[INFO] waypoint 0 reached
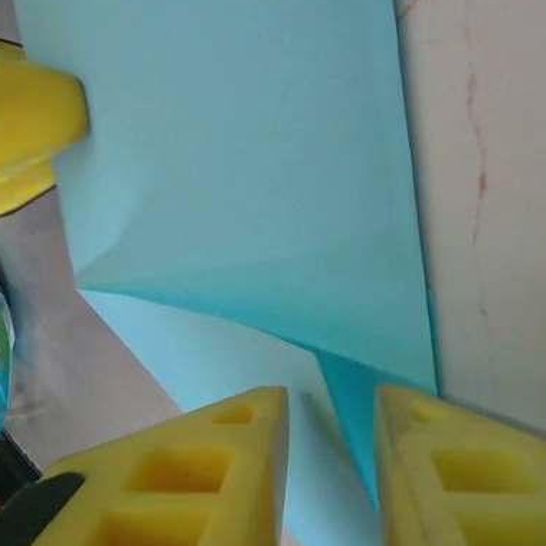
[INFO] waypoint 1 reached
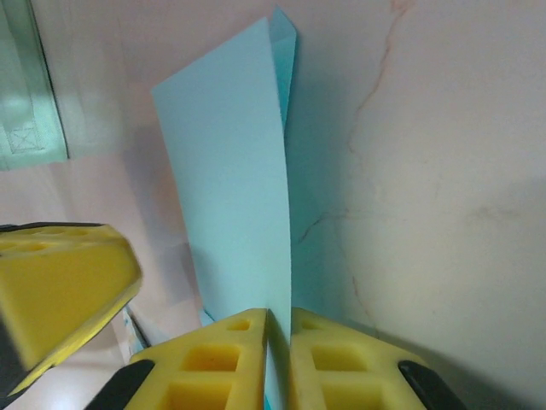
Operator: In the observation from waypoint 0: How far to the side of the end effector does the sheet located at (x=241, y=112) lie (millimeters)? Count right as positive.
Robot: -19
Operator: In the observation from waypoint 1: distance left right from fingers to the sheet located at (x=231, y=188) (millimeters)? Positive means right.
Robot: -16
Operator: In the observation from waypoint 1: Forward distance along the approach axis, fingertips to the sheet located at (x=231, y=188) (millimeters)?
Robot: 41
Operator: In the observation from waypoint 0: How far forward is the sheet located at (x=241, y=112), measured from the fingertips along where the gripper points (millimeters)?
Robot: 47
